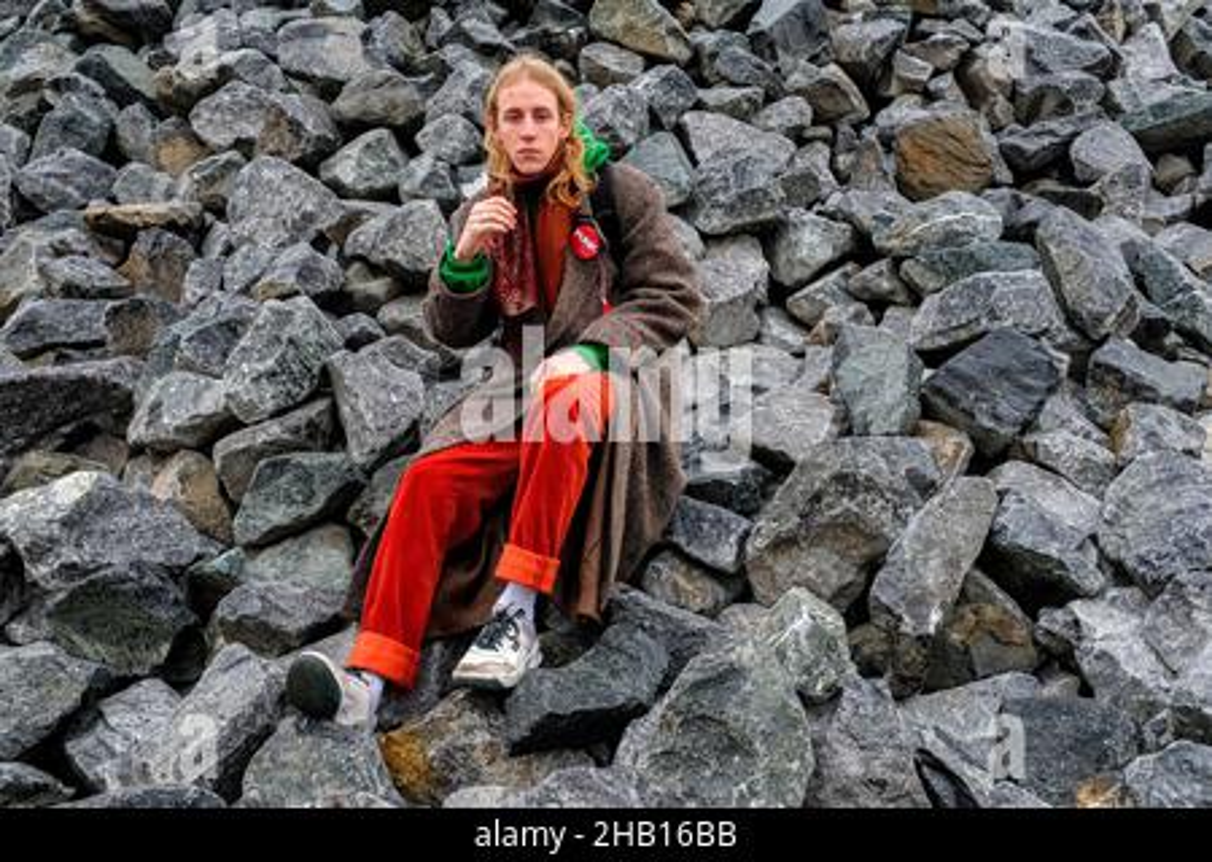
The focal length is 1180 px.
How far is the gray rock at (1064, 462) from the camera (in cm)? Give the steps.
Edge pixels: (1024, 435), (1109, 483)
Physical span ≈ 41.2 cm
Apparent span = √((1109 − 1024)² + (483 − 435)²) = 98 px
Depth = focal length × physical span ÷ apparent span = 1180 × 41.2 ÷ 98 = 496.1 cm
